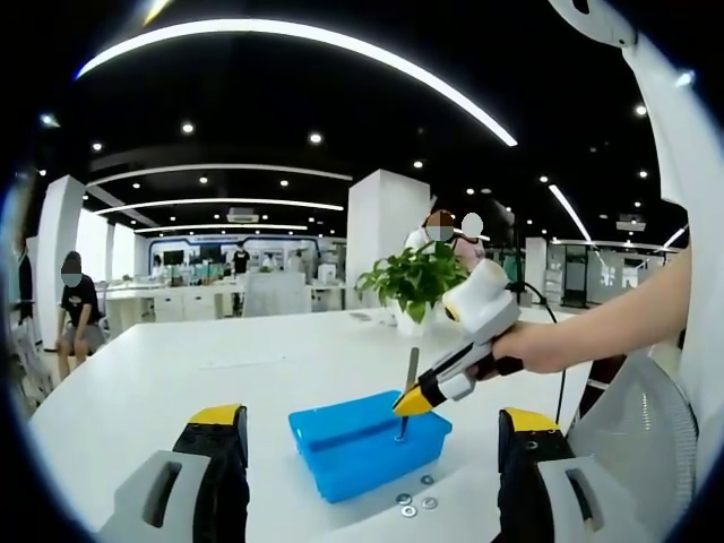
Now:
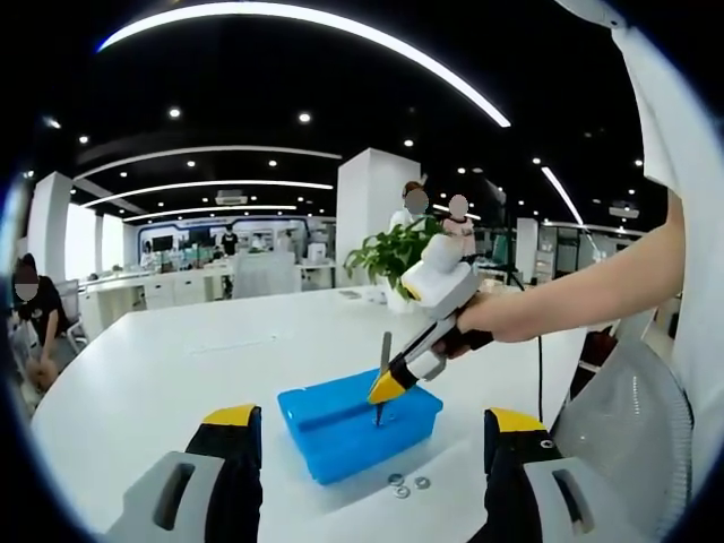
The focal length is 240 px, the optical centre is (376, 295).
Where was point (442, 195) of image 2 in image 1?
[452, 216]
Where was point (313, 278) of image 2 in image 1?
[323, 299]
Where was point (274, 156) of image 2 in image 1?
[285, 176]
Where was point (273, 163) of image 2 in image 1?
[284, 183]
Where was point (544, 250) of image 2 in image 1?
[553, 269]
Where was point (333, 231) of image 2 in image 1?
[343, 252]
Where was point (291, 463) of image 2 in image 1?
[300, 481]
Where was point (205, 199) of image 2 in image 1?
[216, 216]
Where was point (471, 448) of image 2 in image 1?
[479, 469]
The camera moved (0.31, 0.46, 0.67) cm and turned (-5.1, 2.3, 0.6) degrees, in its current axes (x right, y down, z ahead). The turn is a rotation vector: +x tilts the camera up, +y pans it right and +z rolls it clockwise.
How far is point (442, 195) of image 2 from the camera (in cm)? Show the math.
Match in image 1: (452, 216)
Lens distortion: too large to triangulate
Estimated depth ≈ 437.4 cm
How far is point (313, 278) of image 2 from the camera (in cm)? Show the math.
Match in image 1: (323, 299)
Lens distortion: small
With the camera's turn undone = (323, 299) rotated by (5.1, -2.3, -0.6) degrees = (313, 278)
Shift in x = 313 − 313 = 0 px, too small to triangulate
Estimated depth ≈ 379.8 cm
